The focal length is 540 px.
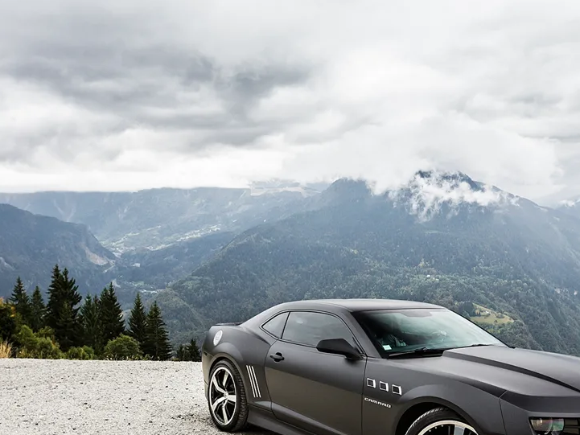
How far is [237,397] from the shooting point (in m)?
5.81

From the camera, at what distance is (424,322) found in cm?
509

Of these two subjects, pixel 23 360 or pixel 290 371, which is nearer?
pixel 290 371

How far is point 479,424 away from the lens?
3414mm

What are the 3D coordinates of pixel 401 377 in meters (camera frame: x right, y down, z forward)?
(0.87, 1.24, 4.04)

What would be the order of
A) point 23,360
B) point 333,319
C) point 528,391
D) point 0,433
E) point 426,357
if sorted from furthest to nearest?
point 23,360
point 0,433
point 333,319
point 426,357
point 528,391

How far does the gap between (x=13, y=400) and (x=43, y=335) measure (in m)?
53.8

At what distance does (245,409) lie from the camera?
5752mm

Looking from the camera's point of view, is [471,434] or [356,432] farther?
[356,432]

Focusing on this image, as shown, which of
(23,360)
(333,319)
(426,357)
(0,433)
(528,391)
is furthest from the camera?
(23,360)

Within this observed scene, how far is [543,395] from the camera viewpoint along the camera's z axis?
3357 mm

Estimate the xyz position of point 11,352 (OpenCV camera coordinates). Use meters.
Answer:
(-6.90, 3.45, 14.28)

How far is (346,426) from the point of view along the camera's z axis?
14.6 feet

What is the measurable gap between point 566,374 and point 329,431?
2.03 metres

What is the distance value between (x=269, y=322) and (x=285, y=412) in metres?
1.04

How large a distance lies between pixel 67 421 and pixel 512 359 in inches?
205

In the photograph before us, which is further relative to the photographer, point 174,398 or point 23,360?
point 23,360

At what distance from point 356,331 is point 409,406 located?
102 cm

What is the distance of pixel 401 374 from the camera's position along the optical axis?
13.3ft

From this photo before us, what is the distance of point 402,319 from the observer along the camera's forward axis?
5022mm

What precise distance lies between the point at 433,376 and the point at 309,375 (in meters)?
1.39

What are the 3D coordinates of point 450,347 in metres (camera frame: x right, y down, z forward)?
(1.44, 1.17, 4.61)

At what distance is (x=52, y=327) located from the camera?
6097 cm
